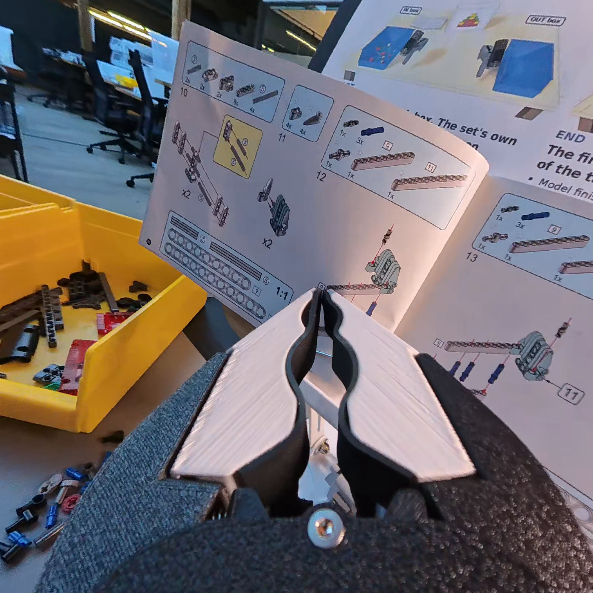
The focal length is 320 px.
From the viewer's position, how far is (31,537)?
0.21 m

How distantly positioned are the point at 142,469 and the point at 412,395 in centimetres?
6.4

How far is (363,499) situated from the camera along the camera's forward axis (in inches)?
8.63

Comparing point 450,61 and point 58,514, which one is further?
point 58,514

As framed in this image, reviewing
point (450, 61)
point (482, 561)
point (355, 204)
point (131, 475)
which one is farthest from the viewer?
point (450, 61)

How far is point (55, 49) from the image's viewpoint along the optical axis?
530.2cm

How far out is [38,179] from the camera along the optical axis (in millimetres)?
2978

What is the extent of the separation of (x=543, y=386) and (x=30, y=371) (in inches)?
16.79

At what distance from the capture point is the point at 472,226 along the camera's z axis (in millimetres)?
144

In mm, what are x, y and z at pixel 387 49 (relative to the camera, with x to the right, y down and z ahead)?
(55, -141, 194)

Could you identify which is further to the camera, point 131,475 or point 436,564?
point 131,475

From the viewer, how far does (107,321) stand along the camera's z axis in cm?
42.2

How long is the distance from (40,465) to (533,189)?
0.38m

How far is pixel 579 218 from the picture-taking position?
121mm

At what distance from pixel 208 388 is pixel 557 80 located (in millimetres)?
194

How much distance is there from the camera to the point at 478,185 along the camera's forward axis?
5.64 inches

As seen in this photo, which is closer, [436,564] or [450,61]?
[436,564]

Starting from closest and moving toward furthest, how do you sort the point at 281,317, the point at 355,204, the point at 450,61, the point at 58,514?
the point at 281,317 < the point at 355,204 < the point at 450,61 < the point at 58,514

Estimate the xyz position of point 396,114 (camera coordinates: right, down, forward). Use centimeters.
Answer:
(4.5, -7.7, 14.1)

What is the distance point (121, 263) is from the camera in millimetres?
517

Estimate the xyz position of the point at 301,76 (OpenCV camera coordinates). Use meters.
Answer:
(0.004, -0.101, 0.160)

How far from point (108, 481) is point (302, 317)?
73 millimetres

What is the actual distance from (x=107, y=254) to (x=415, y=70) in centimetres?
48.5
